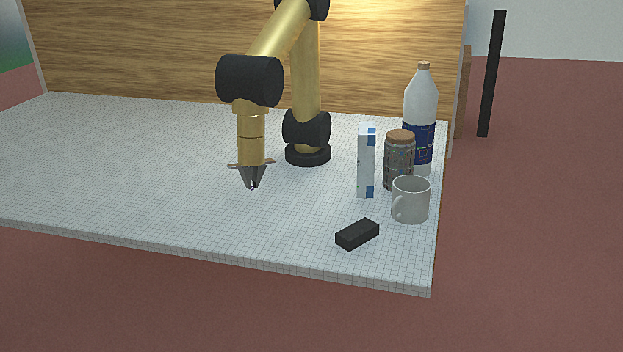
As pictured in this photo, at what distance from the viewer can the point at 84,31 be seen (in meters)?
1.938

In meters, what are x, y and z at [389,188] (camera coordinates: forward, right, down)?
(1.259, 0.203, 0.032)

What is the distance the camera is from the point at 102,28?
1.908m

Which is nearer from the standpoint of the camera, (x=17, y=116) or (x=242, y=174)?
(x=242, y=174)

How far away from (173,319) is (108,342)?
0.800ft

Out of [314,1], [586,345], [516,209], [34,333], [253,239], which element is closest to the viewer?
[253,239]

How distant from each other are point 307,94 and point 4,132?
45.39 inches

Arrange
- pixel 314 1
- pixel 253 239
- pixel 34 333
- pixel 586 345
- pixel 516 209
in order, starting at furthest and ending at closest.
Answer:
pixel 516 209 > pixel 34 333 > pixel 586 345 > pixel 314 1 > pixel 253 239

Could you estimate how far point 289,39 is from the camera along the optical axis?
1118mm

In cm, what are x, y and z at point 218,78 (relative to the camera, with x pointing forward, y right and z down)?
(102.1, -19.7, -20.7)

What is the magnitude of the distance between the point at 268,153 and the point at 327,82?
1.369 feet

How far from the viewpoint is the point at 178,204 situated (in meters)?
1.241

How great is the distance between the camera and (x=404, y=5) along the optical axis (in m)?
1.555

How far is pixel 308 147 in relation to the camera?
1.401 metres

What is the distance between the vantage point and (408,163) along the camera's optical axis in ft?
3.997

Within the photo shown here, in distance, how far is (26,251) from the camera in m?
2.322

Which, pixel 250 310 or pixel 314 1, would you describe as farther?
pixel 250 310

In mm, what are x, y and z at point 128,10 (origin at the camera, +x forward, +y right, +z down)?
(1839, -698, -633)

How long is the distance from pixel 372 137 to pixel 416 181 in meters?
0.150

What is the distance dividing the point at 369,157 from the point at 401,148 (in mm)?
85

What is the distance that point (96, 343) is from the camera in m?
1.796

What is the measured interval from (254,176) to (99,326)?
117.5 centimetres
